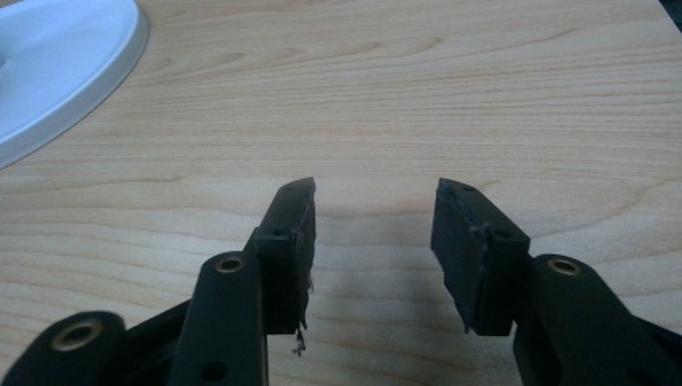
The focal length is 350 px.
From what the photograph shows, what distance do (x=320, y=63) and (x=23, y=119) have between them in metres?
0.169

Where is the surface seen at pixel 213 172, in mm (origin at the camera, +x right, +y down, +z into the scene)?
(-59, -9, 162)

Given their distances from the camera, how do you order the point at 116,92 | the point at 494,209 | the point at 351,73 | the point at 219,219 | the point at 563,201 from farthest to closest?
the point at 116,92
the point at 351,73
the point at 219,219
the point at 563,201
the point at 494,209

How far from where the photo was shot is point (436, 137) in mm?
152

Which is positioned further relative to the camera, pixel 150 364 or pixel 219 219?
pixel 219 219

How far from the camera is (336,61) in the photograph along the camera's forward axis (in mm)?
193

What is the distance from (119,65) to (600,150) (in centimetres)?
26.2

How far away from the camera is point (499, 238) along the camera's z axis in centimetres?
7.0

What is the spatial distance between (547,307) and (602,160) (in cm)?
10.1

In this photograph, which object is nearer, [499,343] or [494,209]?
[494,209]

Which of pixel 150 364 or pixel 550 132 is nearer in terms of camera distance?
pixel 150 364

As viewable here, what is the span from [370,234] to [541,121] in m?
0.088

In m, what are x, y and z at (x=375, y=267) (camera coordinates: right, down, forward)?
(0.012, 0.026, 0.123)

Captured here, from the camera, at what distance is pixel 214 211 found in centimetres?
14.9

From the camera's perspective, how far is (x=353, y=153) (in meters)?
0.154

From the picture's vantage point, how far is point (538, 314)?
6.2cm

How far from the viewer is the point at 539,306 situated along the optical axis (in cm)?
6.2

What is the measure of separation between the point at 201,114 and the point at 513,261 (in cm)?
17.0

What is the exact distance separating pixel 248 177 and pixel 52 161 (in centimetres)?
11.9

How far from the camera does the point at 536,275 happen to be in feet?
0.219

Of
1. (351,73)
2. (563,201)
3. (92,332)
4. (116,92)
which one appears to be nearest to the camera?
(92,332)

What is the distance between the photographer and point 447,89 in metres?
0.167

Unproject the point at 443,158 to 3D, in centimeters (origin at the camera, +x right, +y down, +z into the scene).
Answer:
(4.2, -1.4, 14.4)
